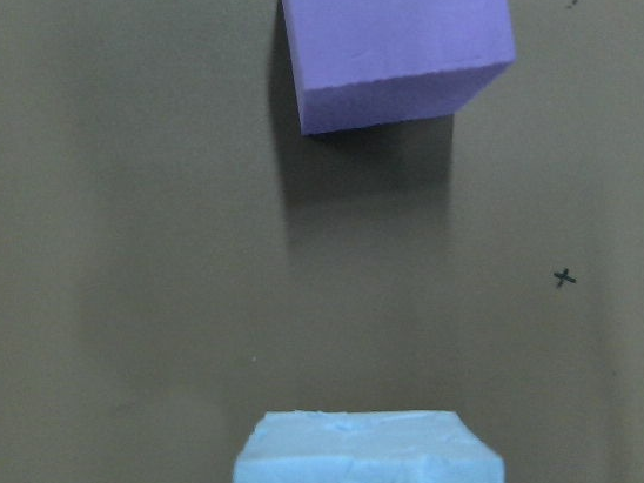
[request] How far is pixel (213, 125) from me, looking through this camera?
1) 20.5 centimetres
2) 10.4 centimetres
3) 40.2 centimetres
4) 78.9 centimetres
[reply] 1)
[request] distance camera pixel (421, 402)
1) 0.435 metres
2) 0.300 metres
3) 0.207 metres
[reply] 3)
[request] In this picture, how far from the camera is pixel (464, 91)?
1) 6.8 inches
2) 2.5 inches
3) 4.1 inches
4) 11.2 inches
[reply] 1)
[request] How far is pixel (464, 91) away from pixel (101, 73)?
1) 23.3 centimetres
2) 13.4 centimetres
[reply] 2)
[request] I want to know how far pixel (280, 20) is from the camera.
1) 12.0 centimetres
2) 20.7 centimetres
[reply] 2)
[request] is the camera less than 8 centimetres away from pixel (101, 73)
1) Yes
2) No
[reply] 2)
